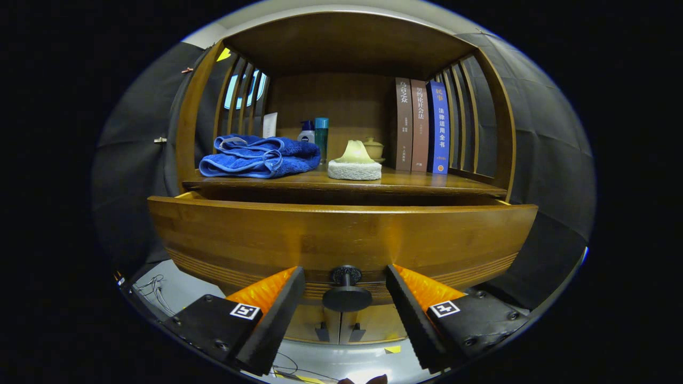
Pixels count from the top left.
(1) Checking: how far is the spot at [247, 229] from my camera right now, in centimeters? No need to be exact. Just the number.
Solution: 13
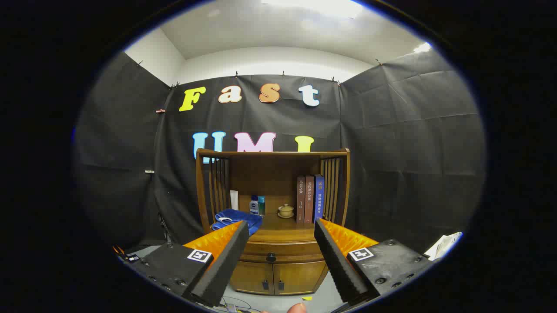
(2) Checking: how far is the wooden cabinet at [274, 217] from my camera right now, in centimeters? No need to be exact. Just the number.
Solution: 71
